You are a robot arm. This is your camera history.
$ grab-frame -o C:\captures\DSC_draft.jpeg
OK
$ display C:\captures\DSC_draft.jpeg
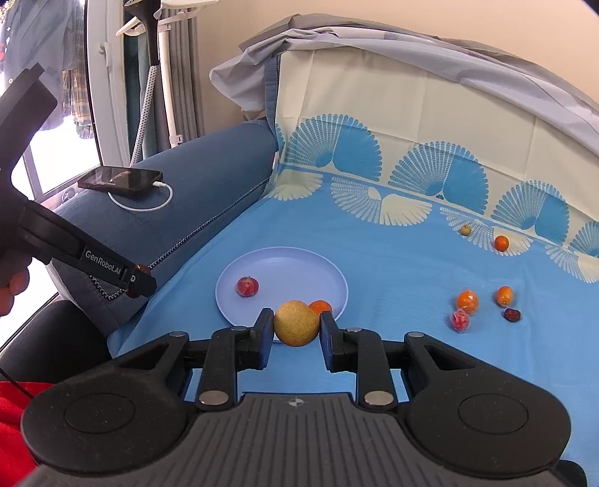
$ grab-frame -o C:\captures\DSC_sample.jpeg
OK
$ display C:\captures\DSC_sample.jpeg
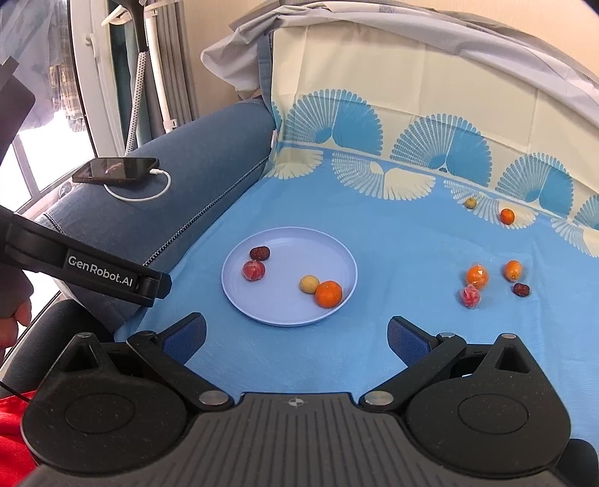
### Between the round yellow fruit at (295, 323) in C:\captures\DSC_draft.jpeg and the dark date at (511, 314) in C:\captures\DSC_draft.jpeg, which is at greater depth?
the dark date

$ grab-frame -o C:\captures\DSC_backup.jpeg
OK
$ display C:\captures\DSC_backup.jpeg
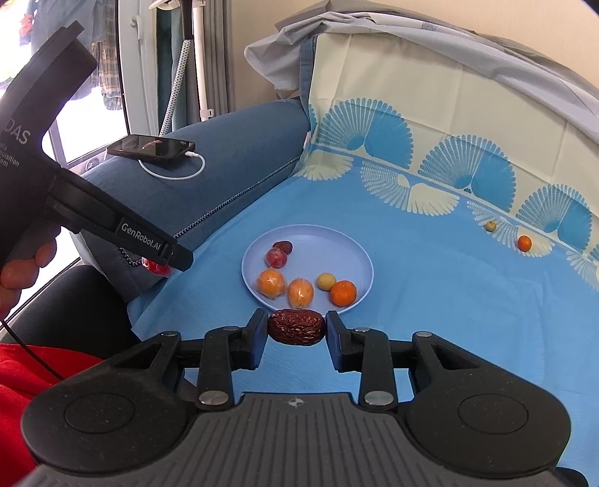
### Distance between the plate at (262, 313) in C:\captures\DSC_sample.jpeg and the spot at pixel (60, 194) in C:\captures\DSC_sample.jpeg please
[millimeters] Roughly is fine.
2309 millimetres

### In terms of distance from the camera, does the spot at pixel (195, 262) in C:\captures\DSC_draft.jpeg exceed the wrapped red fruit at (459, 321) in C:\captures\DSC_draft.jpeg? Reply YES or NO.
YES

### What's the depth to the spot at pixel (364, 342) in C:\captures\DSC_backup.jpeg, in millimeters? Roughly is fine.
95 millimetres

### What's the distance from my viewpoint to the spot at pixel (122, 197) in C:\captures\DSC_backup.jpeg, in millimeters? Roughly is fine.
339 millimetres

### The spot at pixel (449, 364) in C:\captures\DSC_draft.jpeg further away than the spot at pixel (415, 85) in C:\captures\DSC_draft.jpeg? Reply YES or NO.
NO

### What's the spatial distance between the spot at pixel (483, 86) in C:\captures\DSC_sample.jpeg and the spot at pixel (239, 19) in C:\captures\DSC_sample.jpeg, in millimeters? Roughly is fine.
680 millimetres

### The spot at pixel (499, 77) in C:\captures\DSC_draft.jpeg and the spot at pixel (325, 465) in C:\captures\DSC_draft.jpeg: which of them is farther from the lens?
the spot at pixel (499, 77) in C:\captures\DSC_draft.jpeg

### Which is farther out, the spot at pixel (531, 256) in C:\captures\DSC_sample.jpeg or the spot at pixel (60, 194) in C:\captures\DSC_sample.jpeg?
the spot at pixel (60, 194) in C:\captures\DSC_sample.jpeg

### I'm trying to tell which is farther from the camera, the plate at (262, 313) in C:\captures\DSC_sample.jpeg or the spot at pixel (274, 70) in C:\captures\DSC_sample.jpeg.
the spot at pixel (274, 70) in C:\captures\DSC_sample.jpeg

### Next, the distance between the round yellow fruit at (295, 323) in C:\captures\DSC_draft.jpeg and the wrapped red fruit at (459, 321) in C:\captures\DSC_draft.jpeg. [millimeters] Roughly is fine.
346 millimetres

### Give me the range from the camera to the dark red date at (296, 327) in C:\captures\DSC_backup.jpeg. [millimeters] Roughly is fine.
133 millimetres

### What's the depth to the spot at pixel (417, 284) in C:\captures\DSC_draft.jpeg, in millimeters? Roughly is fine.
459 millimetres

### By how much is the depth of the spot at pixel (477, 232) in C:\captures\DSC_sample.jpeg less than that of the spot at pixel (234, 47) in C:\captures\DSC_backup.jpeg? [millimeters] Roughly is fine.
424 millimetres

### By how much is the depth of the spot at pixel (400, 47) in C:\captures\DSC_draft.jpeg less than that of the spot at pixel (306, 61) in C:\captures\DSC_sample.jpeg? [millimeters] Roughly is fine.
95 millimetres

